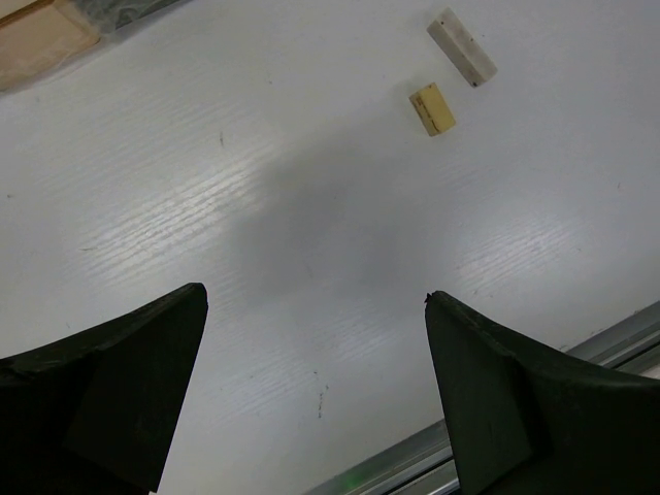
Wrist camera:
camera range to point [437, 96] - 0.268 m
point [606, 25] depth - 0.297 m
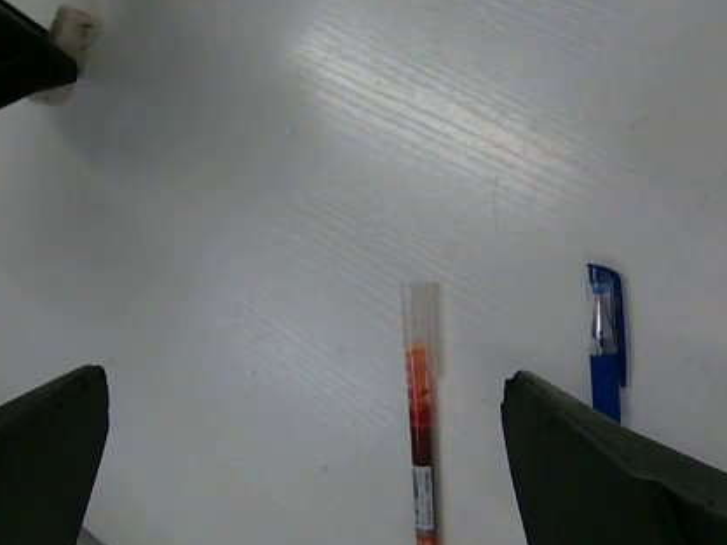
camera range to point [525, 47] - 0.282 m
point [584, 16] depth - 0.272 m
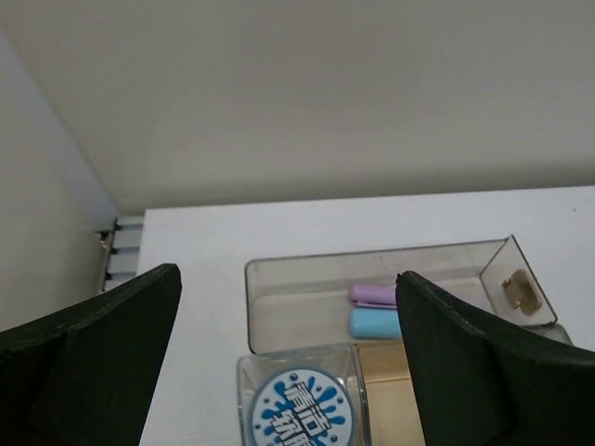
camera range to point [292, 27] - 0.297 m
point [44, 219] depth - 0.312 m
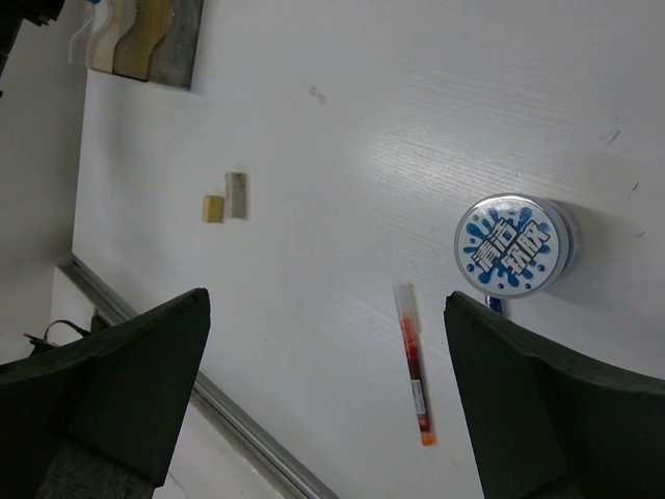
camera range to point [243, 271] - 0.490 m
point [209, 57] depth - 0.507 m
